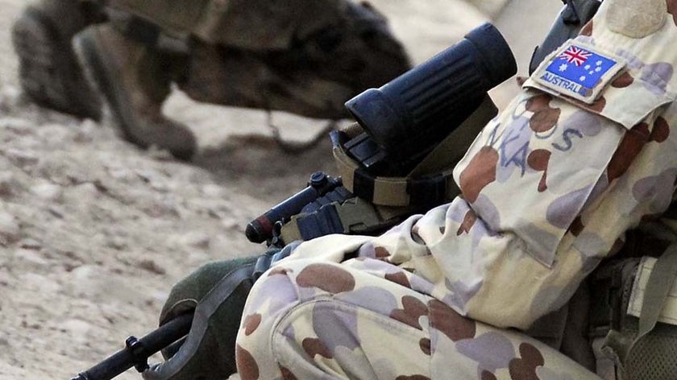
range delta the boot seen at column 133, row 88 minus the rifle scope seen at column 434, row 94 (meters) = 1.35
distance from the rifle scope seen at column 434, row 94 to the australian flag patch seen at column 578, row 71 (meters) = 0.25
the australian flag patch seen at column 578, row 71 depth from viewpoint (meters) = 1.39
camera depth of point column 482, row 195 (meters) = 1.40
